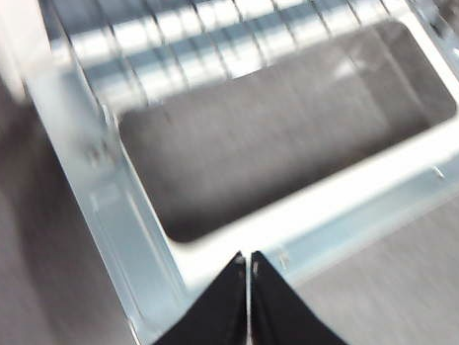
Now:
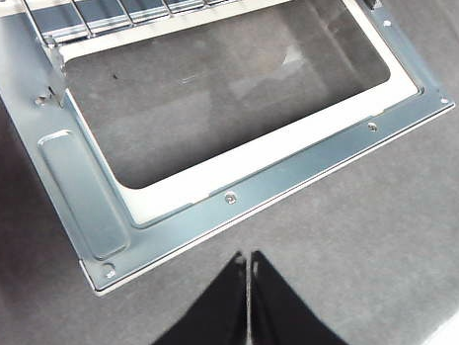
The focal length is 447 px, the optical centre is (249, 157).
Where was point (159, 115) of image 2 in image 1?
[210, 156]
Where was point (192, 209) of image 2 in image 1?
hidden
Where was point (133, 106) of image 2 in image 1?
[185, 147]
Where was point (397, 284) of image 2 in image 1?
[457, 341]
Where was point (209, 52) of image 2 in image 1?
[264, 88]
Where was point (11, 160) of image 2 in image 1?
[67, 207]
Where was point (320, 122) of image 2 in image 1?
[379, 169]
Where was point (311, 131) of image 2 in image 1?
[369, 181]
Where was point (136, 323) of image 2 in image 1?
out of view
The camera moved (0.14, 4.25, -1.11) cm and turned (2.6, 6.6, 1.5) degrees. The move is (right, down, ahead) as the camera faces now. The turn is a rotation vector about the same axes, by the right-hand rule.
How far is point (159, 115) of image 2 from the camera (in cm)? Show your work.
Match in image 1: (210, 156)
Lens distortion: small
Without the rotation = (210, 156) rotated by (-2.6, -6.6, -1.5) degrees = (158, 178)
Disparity in y = 178 - 115 = 63 px
Pixels from centre = 178 - 157 = 21 px
Depth = (focal length * move down - pixels from centre * move ahead) / disparity = (447 * 4.25 - 21 * (-1.11)) / 63 = (1899.75 - (-23.31)) / 63 = 1923.06 / 63 = 30.5 cm
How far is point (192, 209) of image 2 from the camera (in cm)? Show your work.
Match in image 1: hidden, so can't triangulate
Estimated depth ~ 24.3 cm
